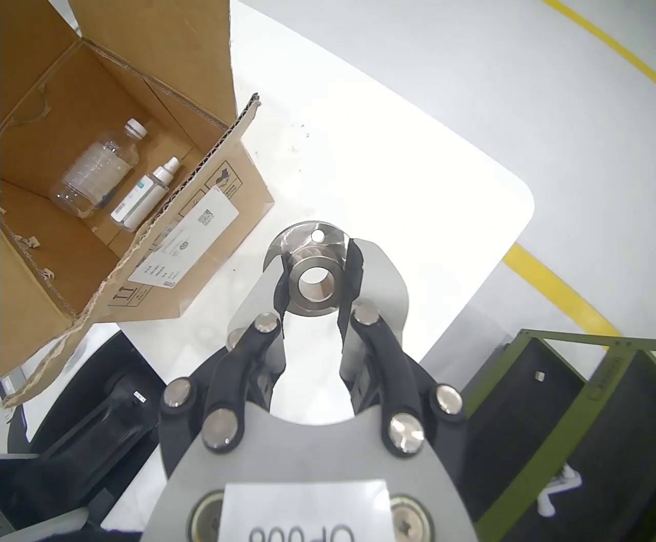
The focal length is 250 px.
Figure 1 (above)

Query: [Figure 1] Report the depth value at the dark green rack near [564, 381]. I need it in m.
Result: 0.739 meters
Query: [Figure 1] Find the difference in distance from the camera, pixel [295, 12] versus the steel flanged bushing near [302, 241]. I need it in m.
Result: 1.098 meters
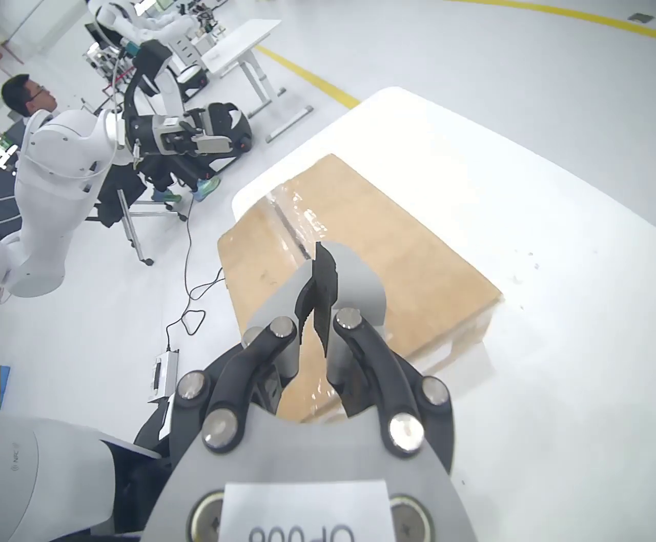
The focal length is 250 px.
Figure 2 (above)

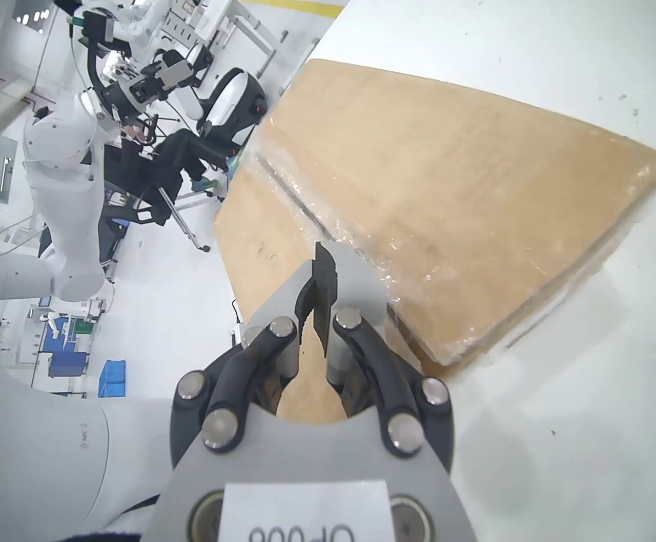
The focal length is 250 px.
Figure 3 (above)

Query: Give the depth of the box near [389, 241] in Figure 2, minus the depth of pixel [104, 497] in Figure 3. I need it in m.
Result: -0.063 meters
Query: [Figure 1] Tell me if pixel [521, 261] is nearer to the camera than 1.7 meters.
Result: yes
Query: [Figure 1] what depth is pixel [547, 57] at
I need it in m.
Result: 1.079 meters
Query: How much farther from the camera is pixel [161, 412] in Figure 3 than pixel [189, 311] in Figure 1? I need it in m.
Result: 0.105 meters
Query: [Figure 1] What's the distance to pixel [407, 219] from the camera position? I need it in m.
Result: 0.372 meters
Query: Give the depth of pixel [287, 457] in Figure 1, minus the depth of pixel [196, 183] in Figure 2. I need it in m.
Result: -1.872 meters
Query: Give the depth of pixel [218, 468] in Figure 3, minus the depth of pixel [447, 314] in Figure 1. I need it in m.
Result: -0.293 meters
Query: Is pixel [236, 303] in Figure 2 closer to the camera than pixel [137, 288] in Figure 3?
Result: yes
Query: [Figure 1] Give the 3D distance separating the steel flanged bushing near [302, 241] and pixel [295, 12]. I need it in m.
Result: 1.735 meters
